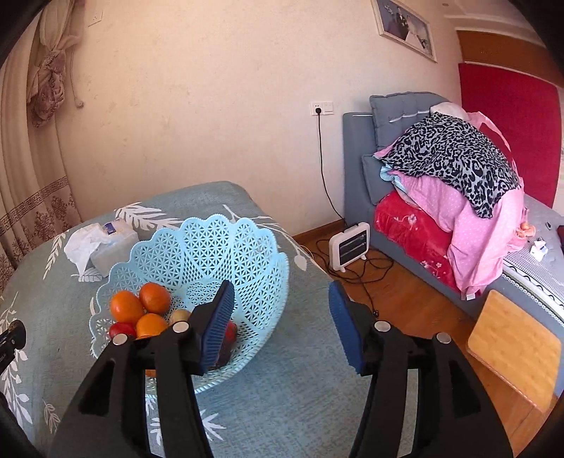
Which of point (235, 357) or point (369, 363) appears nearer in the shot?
point (369, 363)

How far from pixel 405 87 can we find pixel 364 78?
565mm

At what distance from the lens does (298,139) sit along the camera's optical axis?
4.021 ft

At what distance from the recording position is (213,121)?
98.0 cm

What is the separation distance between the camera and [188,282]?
25.1 cm

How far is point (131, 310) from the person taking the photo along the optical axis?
6.69 inches

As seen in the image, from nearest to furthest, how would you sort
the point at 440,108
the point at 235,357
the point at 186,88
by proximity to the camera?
the point at 235,357
the point at 186,88
the point at 440,108

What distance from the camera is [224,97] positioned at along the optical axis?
94.4cm

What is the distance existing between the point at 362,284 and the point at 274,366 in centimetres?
113.2

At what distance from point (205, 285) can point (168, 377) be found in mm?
202

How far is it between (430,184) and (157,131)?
1418 millimetres

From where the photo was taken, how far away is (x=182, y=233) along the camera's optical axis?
0.264 metres

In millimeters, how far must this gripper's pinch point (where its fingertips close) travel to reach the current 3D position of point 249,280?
107

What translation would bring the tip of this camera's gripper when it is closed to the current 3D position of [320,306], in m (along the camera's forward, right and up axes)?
(0.071, 0.039, -0.037)

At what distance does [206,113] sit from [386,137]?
111.5 centimetres

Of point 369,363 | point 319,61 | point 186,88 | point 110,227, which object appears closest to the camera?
point 369,363

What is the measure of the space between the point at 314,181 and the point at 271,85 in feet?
2.235

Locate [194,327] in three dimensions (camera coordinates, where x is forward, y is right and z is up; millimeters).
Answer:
(77, -34, -39)

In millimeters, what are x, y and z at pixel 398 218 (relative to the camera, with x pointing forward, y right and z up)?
(1126, 692, 76)

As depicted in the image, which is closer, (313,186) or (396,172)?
(396,172)

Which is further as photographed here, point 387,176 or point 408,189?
point 387,176

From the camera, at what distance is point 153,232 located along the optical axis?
374 millimetres

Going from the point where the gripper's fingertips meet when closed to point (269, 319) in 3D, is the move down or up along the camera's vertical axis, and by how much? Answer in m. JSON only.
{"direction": "down", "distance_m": 0.028}

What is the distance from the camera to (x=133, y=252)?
0.230m

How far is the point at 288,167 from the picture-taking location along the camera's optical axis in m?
1.280

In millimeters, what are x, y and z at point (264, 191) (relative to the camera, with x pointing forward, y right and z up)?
(1279, -90, 237)

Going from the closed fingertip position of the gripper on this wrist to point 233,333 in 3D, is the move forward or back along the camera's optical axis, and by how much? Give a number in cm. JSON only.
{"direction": "forward", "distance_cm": 4.1}
